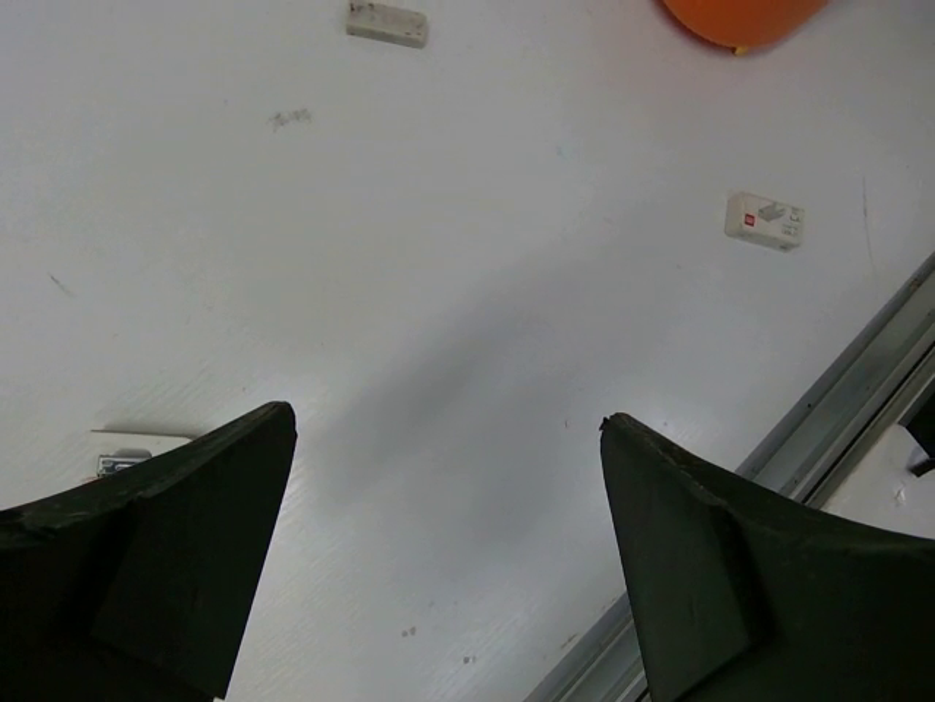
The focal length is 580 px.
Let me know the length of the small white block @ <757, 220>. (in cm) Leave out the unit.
5.8
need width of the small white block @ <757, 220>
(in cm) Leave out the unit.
3.4
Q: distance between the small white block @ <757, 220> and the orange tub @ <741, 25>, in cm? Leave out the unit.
14.1
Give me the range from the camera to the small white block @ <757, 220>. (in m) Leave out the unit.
0.423
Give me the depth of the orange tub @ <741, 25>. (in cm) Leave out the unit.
41.4
